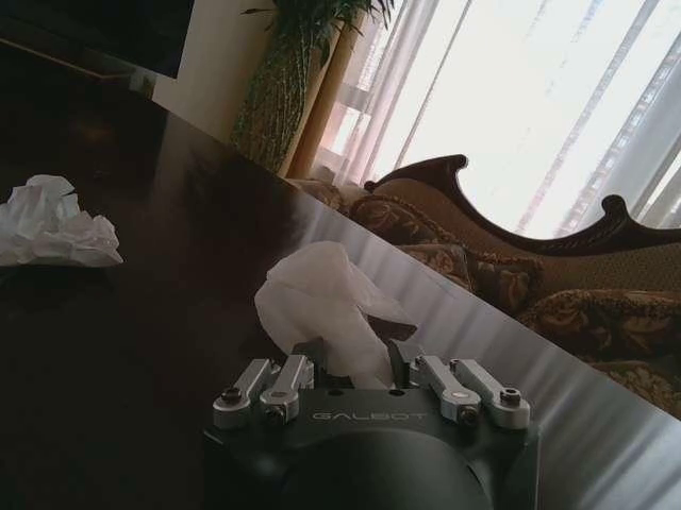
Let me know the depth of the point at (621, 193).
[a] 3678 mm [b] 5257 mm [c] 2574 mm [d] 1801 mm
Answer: d
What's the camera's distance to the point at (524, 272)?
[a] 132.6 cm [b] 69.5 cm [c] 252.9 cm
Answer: a
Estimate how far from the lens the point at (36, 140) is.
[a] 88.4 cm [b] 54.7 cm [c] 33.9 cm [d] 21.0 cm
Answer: c
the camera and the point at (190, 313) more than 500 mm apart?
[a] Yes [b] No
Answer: b
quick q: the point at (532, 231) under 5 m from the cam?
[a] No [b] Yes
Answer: b
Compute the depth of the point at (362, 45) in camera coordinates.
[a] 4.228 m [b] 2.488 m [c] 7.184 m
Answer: b
